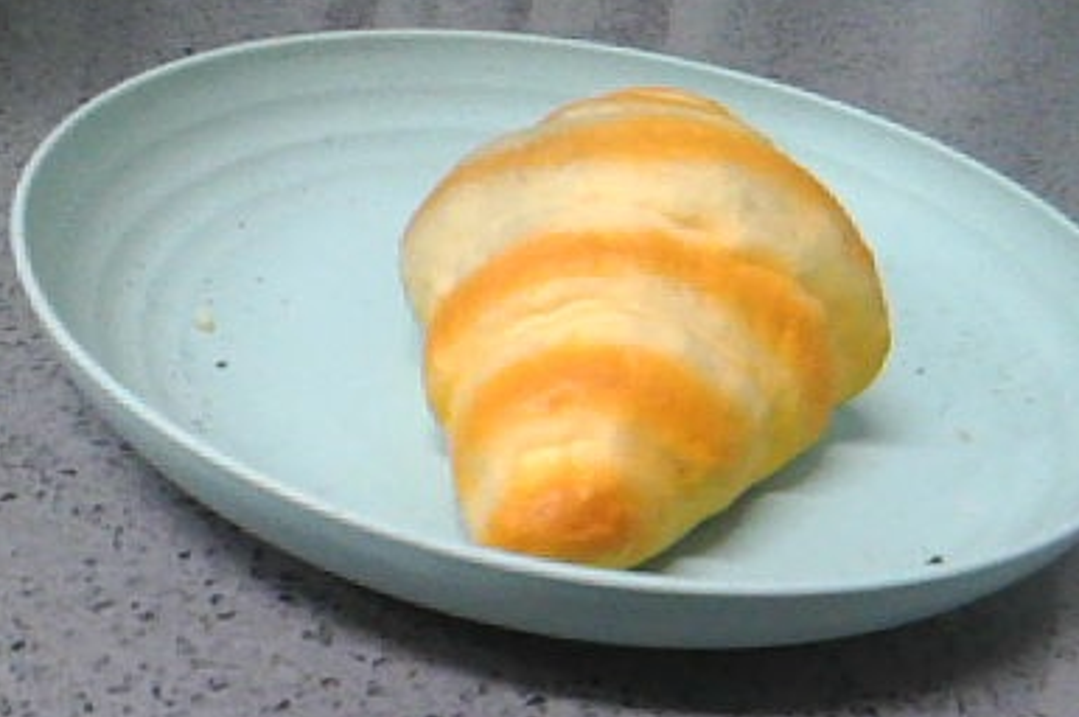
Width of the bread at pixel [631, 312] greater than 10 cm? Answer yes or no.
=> No.
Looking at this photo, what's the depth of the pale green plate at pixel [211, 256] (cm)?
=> 26.6
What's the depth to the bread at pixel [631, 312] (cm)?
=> 20.8
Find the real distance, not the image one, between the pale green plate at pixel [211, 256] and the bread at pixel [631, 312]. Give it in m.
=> 0.100
